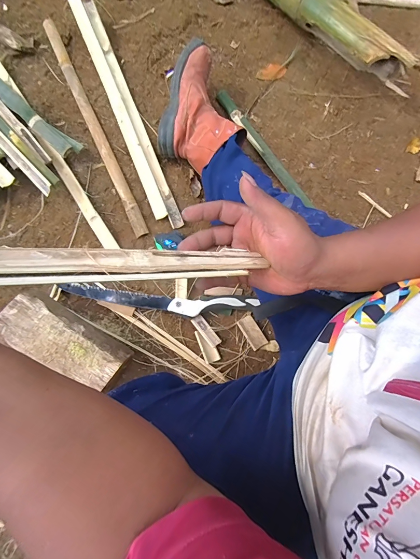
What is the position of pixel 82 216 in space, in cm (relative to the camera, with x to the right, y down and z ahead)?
(-34.2, -17.1, 77.8)

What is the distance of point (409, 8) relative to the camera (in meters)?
0.984

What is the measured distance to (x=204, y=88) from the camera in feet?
2.498

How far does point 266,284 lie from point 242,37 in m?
1.014

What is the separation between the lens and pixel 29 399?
0.623ft

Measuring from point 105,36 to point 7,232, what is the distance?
66.6 centimetres

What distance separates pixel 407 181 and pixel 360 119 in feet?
0.765

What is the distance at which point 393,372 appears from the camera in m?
0.223

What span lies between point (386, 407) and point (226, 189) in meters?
0.547

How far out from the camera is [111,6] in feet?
3.180

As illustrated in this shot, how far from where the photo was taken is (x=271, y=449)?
312mm

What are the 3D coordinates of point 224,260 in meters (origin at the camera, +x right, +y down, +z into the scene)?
(0.015, -0.019, 0.288)

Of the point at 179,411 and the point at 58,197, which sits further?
the point at 58,197

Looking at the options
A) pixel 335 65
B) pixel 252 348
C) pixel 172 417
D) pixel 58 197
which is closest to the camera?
pixel 172 417

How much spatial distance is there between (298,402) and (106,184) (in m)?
0.745

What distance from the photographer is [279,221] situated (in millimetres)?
267

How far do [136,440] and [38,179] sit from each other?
0.752 metres

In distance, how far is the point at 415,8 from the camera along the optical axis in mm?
982

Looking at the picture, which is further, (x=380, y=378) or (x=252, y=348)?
(x=252, y=348)

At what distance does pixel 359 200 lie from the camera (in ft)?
2.655

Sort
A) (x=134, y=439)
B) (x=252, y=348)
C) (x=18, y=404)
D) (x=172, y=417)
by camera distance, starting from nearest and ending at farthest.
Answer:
(x=18, y=404) < (x=134, y=439) < (x=172, y=417) < (x=252, y=348)

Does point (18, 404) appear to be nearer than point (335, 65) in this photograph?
Yes

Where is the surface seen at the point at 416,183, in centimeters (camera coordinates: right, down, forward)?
(59.3, -27.7, 83.3)
